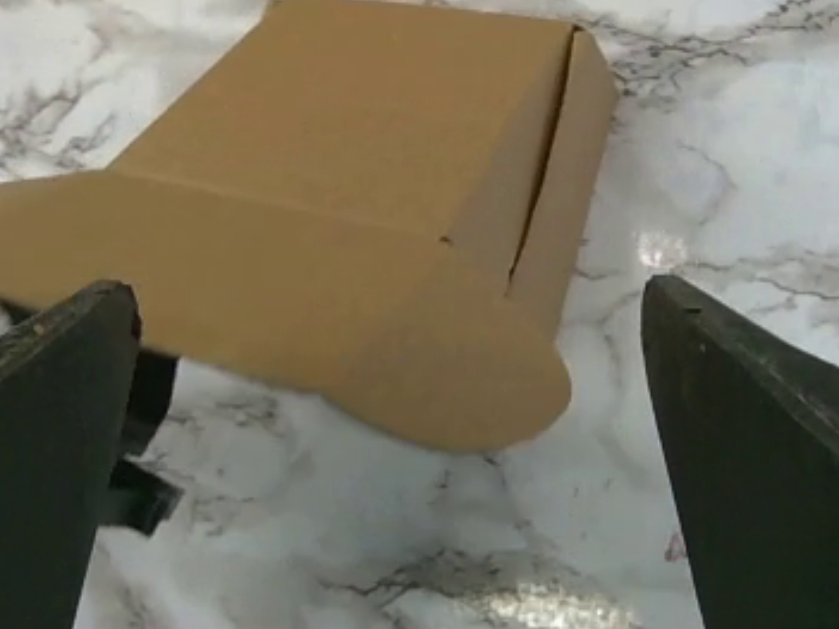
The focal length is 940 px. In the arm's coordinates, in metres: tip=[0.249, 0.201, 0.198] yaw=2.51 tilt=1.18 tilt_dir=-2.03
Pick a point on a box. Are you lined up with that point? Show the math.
Box: at (350, 218)
Going straight down, the gripper lands at: (506, 338)
Gap right in the image ~ -0.039 m
Gap up in the image ~ 0.031 m
Image right, in the arm's axes = (cos(yaw), sin(yaw)) = (cos(2.51), sin(2.51)) = (-0.807, 0.590)
Image up, in the arm's axes = (-sin(yaw), cos(yaw)) = (-0.590, -0.807)
Move = gap right * image right + gap up * image up = -0.039 * (-0.807, 0.590) + 0.031 * (-0.590, -0.807) = (0.013, -0.048) m
Goal = tip + move = (0.249, 0.201) + (0.013, -0.048) = (0.262, 0.153) m
Length of the move = sqrt(0.013**2 + (-0.048)**2) = 0.050 m
Lined up (within 0.02 m)? 0.050 >= 0.02, so no
